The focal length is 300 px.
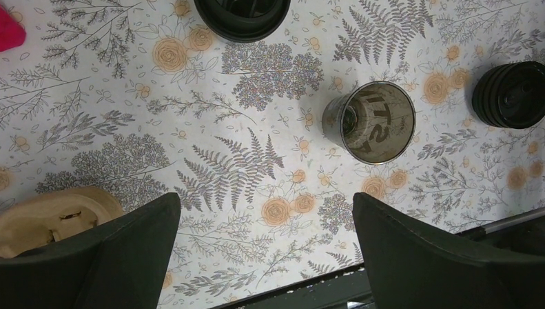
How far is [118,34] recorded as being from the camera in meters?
0.334

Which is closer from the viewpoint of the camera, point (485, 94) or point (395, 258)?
point (395, 258)

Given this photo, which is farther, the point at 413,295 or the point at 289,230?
the point at 289,230

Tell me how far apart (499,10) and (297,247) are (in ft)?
1.486

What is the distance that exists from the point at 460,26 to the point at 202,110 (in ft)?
1.255

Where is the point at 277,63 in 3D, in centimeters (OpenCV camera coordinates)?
(0.6, -11.5, 37.6)

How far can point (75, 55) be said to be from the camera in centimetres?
32.8

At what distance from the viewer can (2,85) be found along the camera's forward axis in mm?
318

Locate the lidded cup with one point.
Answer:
(244, 16)

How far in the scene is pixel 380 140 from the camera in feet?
1.198

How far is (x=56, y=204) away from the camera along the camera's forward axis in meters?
0.276

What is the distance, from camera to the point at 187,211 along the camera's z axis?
1.246 feet

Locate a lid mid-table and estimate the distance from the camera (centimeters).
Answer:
(523,96), 41.4 centimeters

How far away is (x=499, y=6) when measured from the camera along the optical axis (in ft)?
1.413

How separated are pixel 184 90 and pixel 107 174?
5.38 inches

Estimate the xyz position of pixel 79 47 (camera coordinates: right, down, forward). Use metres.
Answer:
(-0.215, -0.119, 0.328)

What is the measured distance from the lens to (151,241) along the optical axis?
0.112 meters

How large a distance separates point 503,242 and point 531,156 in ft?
0.488

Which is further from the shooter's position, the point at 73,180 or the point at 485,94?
the point at 485,94
